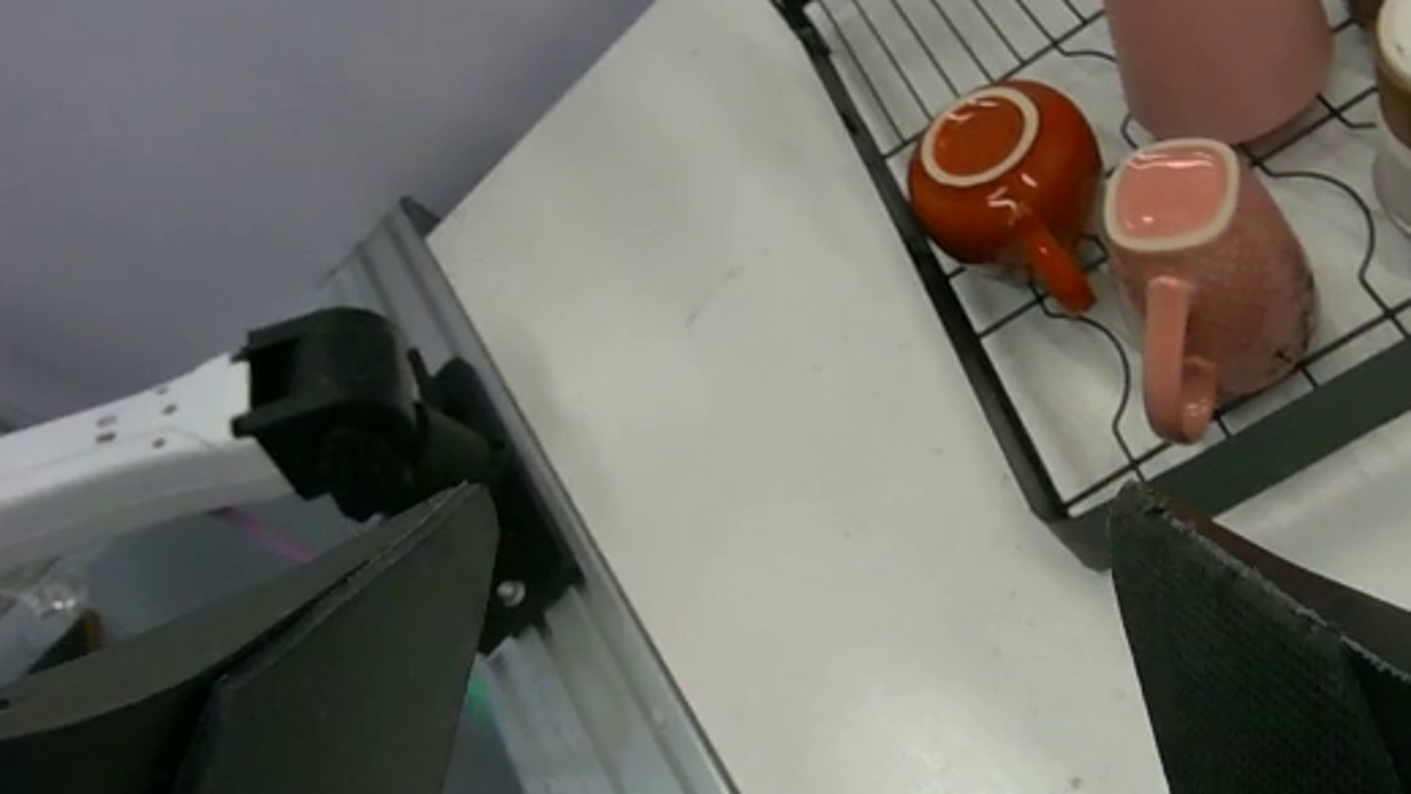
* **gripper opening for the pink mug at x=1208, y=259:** 0.06 m
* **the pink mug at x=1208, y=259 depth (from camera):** 0.34 m
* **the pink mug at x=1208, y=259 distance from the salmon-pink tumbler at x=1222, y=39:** 0.11 m
